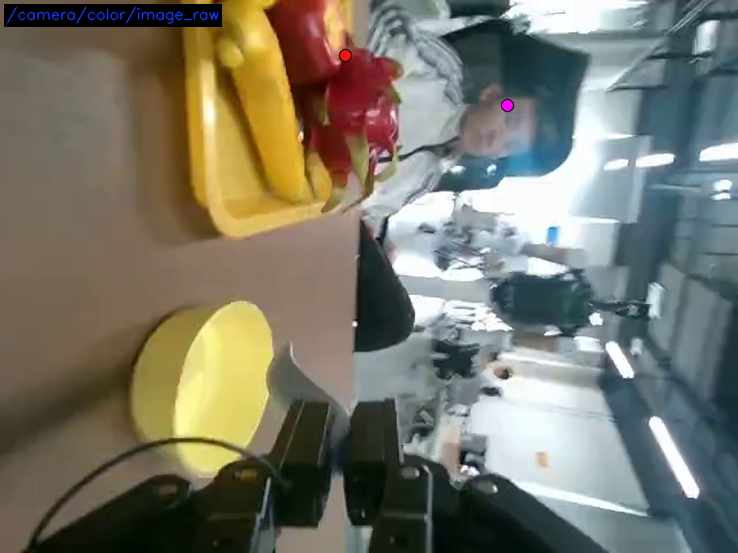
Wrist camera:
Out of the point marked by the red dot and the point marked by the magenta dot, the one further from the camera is the point marked by the magenta dot.
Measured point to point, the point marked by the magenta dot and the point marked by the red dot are 80.6 cm apart.
